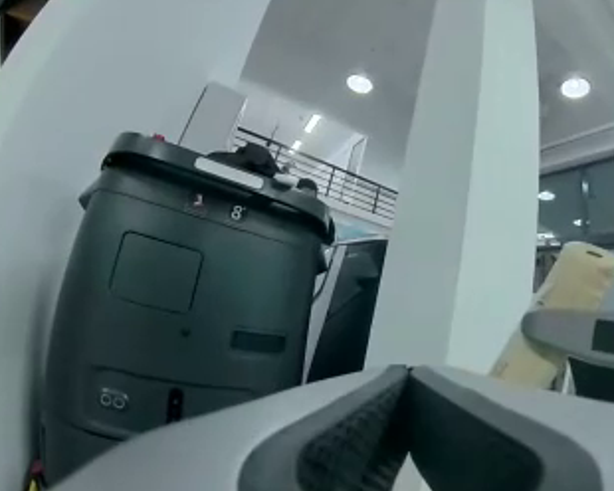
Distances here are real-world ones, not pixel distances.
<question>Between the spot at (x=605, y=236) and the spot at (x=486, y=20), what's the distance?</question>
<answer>About 583.7 cm.</answer>
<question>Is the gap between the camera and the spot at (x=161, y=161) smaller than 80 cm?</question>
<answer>Yes.</answer>
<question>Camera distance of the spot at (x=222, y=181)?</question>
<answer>About 56.6 cm.</answer>
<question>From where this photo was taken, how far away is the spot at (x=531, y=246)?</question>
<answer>About 44.8 cm.</answer>
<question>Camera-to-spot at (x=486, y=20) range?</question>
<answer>About 46.9 cm.</answer>
